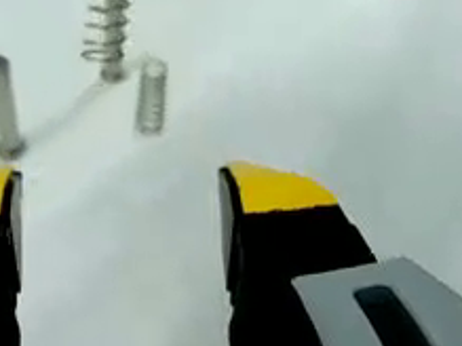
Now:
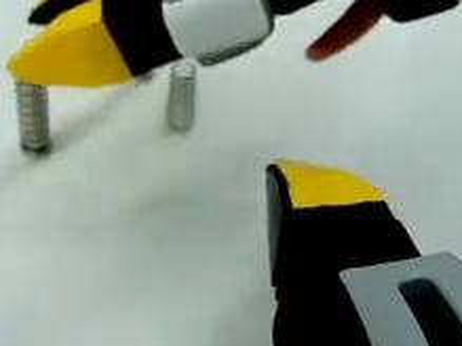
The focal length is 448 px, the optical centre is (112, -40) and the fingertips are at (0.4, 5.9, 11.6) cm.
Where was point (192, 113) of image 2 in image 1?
[162, 113]
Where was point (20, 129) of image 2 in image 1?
out of view
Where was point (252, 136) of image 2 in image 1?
[221, 133]
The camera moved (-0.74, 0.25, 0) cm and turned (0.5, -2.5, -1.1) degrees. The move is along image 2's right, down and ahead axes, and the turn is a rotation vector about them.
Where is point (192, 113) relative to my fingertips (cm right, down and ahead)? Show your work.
Match in image 1: (162, 113)
Lens distortion: too large to triangulate
Estimated depth ≈ 23.8 cm
Right of the camera ≈ 4.5 cm
Down from the camera ≈ 8.6 cm
From the fingertips = (right, down, depth) - fingertips = (4.5, 8.6, 23.8) - (0.4, 5.9, 11.6) = (4.1, 2.7, 12.2) cm
Between the fingers? no
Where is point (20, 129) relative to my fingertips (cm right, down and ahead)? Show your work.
Match in image 1: out of view, so can't triangulate
Estimated depth ≈ 20.9 cm
Right of the camera ≈ -4.6 cm
Down from the camera ≈ 8.5 cm
From the fingertips = (right, down, depth) - fingertips = (-4.6, 8.5, 20.9) - (0.4, 5.9, 11.6) = (-5.0, 2.6, 9.3) cm
Between the fingers? no
